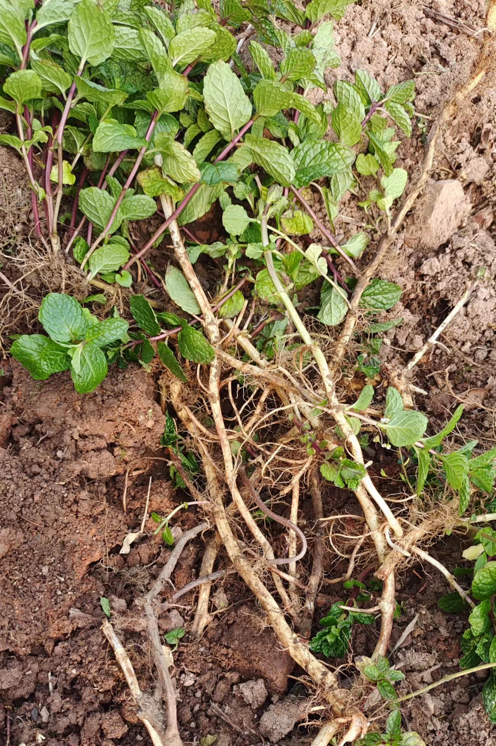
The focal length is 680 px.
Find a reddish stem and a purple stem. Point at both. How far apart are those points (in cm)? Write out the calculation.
Reddish stem: at (186, 198), depth ≈ 37.5 cm
Purple stem: at (30, 129), depth ≈ 35.3 cm
Difference across the image ≈ 8.5 cm
Depth difference = 37.5 - 35.3 = 2.2 cm
Total distance = sqrt(difference across the image^2 + depth difference^2) = sqrt(8.5^2 + 2.2^2) = 8.8 cm
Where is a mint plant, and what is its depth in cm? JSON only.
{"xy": [69, 343], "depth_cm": 34.4}
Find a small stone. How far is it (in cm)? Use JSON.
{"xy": [438, 214], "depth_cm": 43.0}
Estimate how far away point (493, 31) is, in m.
0.443
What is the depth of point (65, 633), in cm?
35.2
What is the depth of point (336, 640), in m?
0.365
